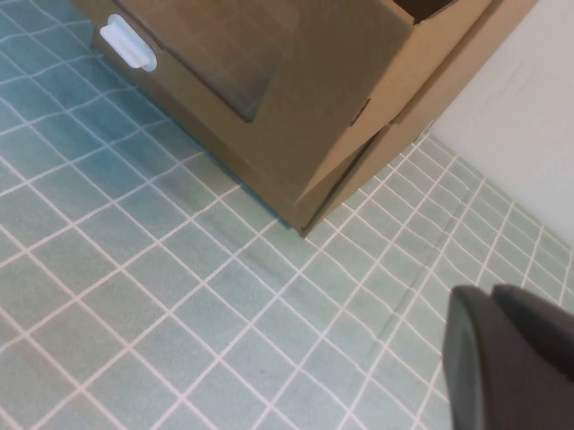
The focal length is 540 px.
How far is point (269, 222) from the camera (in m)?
0.48
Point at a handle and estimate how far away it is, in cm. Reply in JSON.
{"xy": [126, 44], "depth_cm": 30.0}
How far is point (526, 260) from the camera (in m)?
0.63
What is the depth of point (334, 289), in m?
0.47
